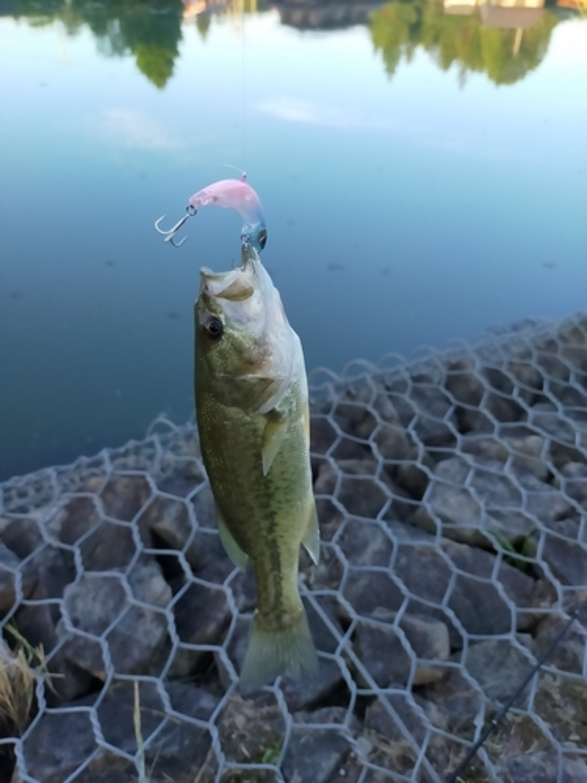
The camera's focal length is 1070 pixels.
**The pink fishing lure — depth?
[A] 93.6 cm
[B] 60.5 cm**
B

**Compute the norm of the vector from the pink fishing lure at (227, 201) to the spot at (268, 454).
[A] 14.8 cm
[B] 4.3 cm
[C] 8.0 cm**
A

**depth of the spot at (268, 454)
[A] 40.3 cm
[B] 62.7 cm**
B

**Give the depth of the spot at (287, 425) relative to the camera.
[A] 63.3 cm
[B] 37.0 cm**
A

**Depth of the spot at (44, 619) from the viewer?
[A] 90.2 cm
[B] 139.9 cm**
A

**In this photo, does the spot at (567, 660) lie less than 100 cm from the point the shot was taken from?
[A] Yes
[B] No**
A

